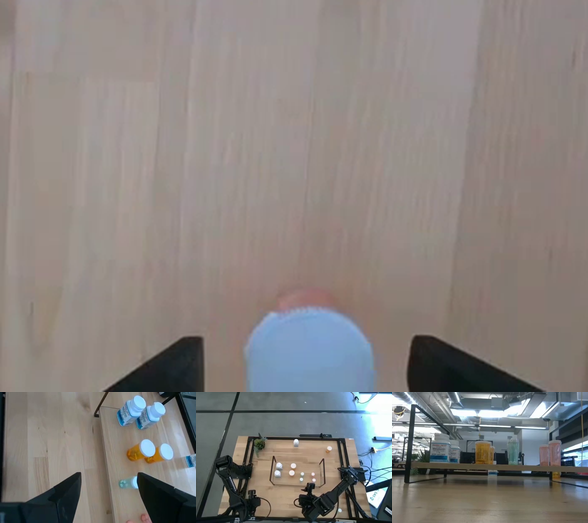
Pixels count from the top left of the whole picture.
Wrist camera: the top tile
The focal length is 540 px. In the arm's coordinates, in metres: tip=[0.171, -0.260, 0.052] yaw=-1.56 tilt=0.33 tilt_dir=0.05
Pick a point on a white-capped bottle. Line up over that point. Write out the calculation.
White-capped bottle: pixel (310, 372)
Spot straight below the gripper: (304, 366)
Offset right in the image ~ 0.001 m
Offset up in the image ~ -0.001 m
Image right, in the arm's axes = (cos(yaw), sin(yaw)) = (cos(-1.56), sin(-1.56)) = (0.011, -1.000)
Image up, in the arm's axes = (-sin(yaw), cos(yaw)) = (1.000, 0.011)
Move = offset right * image right + offset up * image up = 0.001 * (0.011, -1.000) + (-0.001) * (1.000, 0.011) = (-0.001, -0.001) m
New position = tip + move = (0.171, -0.260) + (-0.001, -0.001) = (0.170, -0.261) m
Length of the move = sqrt((-0.001)**2 + (-0.001)**2) = 0.001 m
Lined up already (within 0.02 m)? 0.001 < 0.02, so yes
